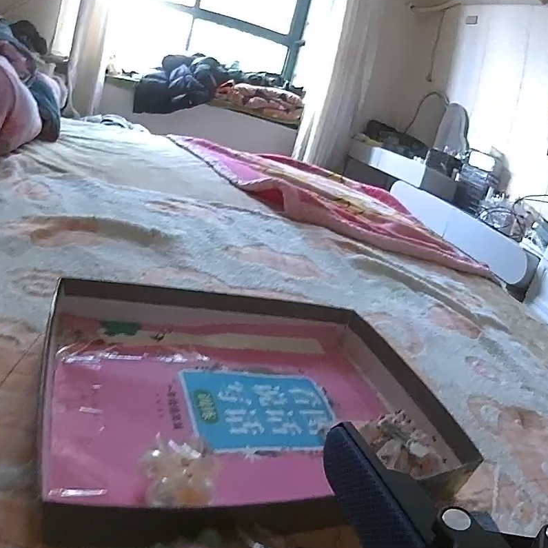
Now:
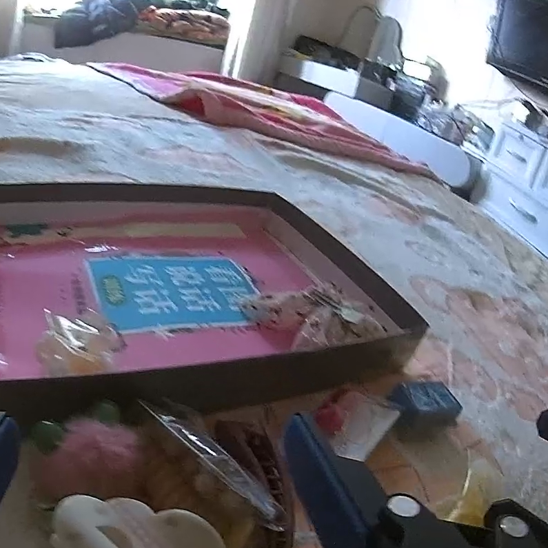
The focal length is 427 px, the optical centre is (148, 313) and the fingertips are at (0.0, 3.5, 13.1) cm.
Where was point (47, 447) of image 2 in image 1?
out of view
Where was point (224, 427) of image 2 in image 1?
out of view
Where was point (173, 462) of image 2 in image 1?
out of view
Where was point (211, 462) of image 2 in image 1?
out of view
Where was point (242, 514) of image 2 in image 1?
out of view
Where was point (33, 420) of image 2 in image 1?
[145, 542]
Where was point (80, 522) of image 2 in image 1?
out of view
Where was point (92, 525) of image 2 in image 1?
out of view
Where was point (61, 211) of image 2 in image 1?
[155, 313]
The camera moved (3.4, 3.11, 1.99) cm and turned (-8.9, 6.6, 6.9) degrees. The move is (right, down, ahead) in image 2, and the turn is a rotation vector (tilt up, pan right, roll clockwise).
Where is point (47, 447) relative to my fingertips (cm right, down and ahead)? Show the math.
Match in image 1: out of view, so can't triangulate
Estimated depth ≈ 14.9 cm
Right of the camera ≈ -3.7 cm
Down from the camera ≈ 4.9 cm
From the fingertips = (right, down, depth) - fingertips = (-3.7, 4.9, 14.9) - (0.0, 3.5, 13.1) = (-3.7, 1.4, 1.8) cm
Between the fingers? no
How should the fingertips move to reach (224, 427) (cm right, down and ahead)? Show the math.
Match in image 1: out of view, so can't triangulate
Estimated depth ≈ 17.9 cm
Right of the camera ≈ 3.3 cm
Down from the camera ≈ 5.0 cm
From the fingertips = (right, down, depth) - fingertips = (3.3, 5.0, 17.9) - (0.0, 3.5, 13.1) = (3.3, 1.5, 4.8) cm
Between the fingers? no
